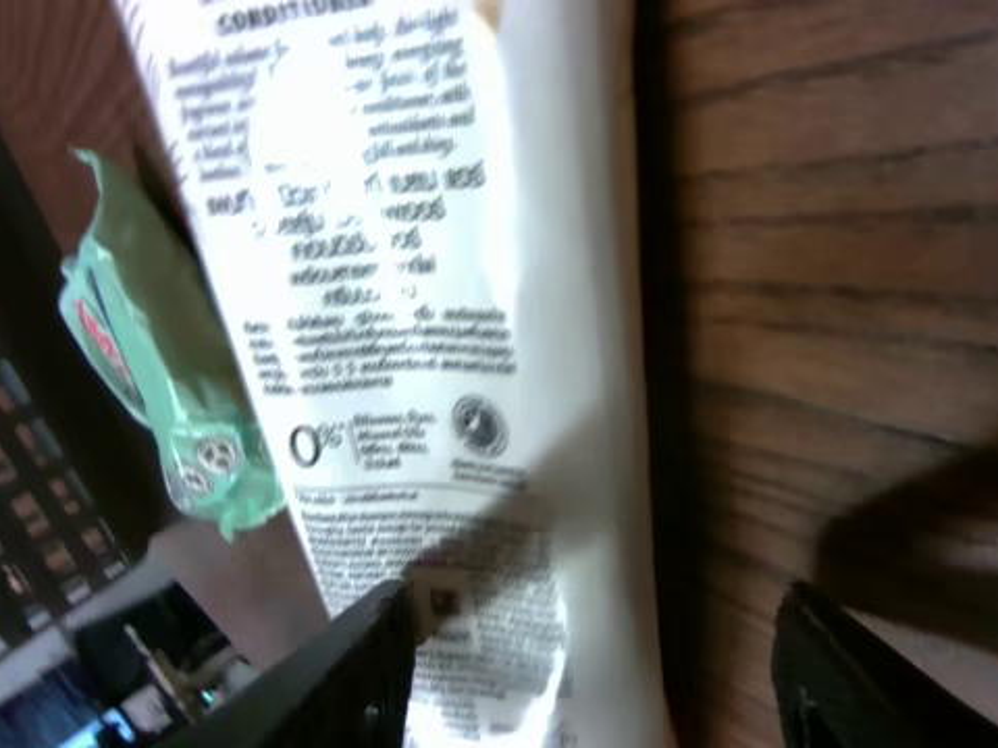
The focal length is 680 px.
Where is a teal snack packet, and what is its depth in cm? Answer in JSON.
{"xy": [136, 308], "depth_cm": 20.4}
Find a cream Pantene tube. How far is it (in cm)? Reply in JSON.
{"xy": [400, 131], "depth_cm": 7.6}
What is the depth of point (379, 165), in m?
0.08
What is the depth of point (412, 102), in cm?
7.5
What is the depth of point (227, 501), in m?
0.23
